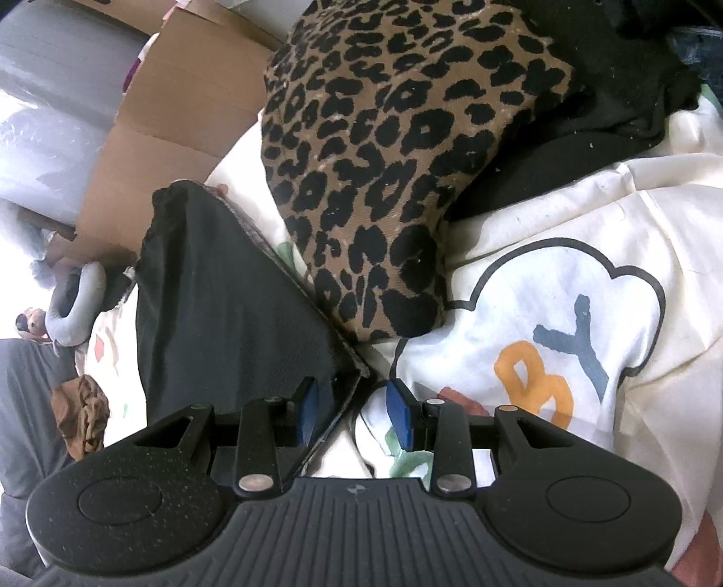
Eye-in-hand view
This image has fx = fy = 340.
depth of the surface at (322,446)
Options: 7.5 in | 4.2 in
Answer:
7.5 in
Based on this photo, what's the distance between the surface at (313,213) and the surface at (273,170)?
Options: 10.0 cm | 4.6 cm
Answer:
4.6 cm
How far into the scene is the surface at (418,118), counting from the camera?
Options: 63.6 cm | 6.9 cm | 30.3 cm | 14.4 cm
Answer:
14.4 cm
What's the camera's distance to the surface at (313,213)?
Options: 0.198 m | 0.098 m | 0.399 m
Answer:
0.198 m
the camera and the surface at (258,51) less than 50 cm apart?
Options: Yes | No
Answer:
Yes
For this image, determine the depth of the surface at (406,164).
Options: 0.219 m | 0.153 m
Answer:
0.153 m
